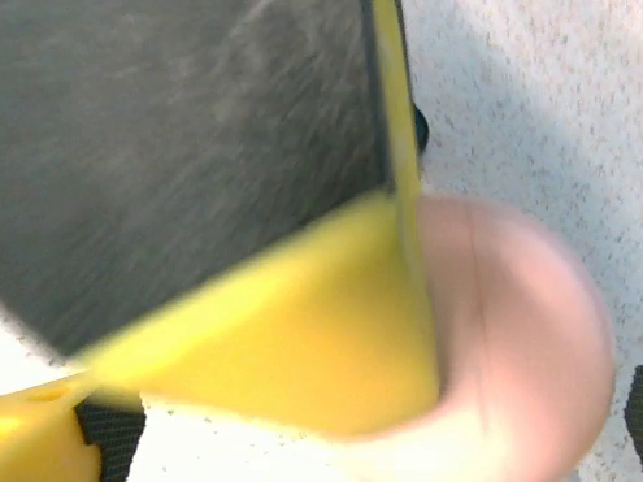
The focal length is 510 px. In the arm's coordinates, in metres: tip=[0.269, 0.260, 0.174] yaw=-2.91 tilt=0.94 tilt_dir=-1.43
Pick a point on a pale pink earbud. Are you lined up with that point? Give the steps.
Pale pink earbud: at (525, 339)
Where the gripper would land if it went straight down: (383, 394)
Offset right in the image: about 0.015 m
Offset up in the image: about 0.003 m
Image right, in the arm's axes = (cos(yaw), sin(yaw)) = (cos(-2.91), sin(-2.91)) = (-0.973, -0.230)
Image up, in the arm's axes = (-sin(yaw), cos(yaw)) = (0.230, -0.973)
Move = offset right * image right + offset up * image up = 0.015 * (-0.973, -0.230) + 0.003 * (0.230, -0.973) = (-0.014, -0.006) m
Goal = tip + move = (0.269, 0.260) + (-0.014, -0.006) = (0.255, 0.254) m
Distance to move = sqrt((-0.014)^2 + (-0.006)^2) = 0.015 m
Lined up (within 0.02 m)? 0.015 < 0.02, so yes
